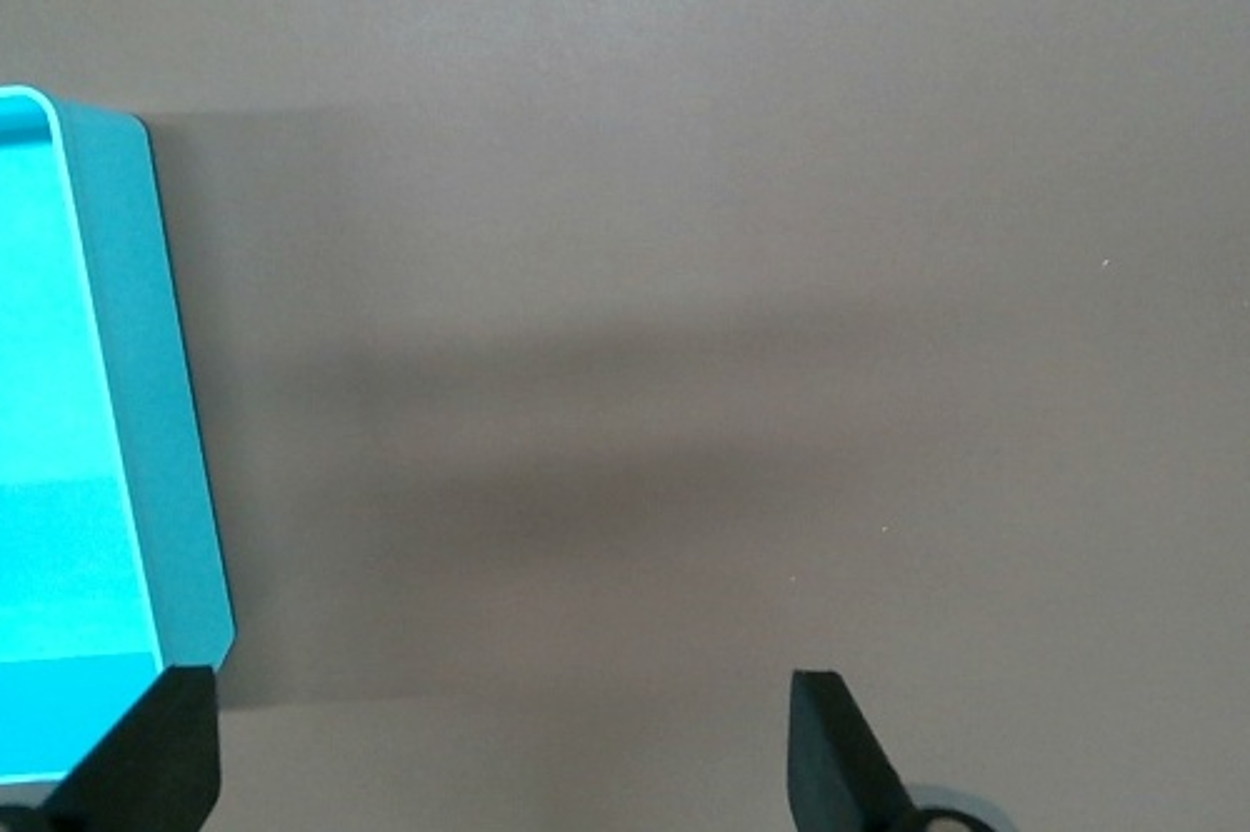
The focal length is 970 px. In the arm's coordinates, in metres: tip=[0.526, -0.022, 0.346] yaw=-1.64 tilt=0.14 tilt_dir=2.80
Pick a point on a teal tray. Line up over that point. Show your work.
Teal tray: pixel (141, 363)
Where the gripper would land: (575, 294)
Offset right in the image ~ -0.205 m
Offset up in the image ~ -0.019 m
Image right, in the arm's axes = (cos(yaw), sin(yaw)) = (cos(-1.64), sin(-1.64)) = (-0.069, -0.998)
Image up, in the arm's axes = (-sin(yaw), cos(yaw)) = (0.998, -0.069)
Move = offset right * image right + offset up * image up = -0.205 * (-0.069, -0.998) + (-0.019) * (0.998, -0.069) = (-0.005, 0.206) m
New position = tip + move = (0.526, -0.022) + (-0.005, 0.206) = (0.521, 0.184) m
Length of the move = sqrt((-0.005)**2 + 0.206**2) = 0.206 m
Lined up already (within 0.02 m)? 0.206 >= 0.02, so no
